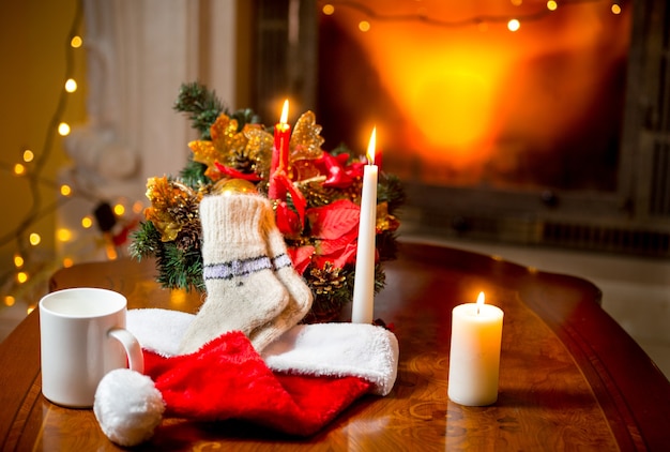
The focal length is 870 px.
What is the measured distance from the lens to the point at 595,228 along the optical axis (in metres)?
2.42

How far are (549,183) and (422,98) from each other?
441 mm

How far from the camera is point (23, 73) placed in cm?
257

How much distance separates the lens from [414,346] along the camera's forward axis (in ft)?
3.33

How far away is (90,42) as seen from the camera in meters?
2.41

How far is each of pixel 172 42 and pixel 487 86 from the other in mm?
886

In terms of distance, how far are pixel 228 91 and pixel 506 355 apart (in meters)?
1.63

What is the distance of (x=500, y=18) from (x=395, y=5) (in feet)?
0.98

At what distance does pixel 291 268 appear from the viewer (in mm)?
930

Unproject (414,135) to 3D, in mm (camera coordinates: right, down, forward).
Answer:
(235, -267, 2566)

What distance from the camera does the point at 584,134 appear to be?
2.41 m

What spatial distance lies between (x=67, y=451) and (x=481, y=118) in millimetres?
1957

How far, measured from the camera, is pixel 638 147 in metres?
2.34

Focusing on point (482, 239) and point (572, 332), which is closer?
point (572, 332)

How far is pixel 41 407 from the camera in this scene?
79cm

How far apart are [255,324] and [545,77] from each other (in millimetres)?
1766

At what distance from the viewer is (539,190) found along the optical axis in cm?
246

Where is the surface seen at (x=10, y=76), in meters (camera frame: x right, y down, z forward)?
(-0.95, -0.44, 2.55)

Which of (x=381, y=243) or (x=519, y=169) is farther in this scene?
(x=519, y=169)

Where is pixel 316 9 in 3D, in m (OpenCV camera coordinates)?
(-0.05, -0.62, 2.49)

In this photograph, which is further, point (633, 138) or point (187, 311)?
point (633, 138)
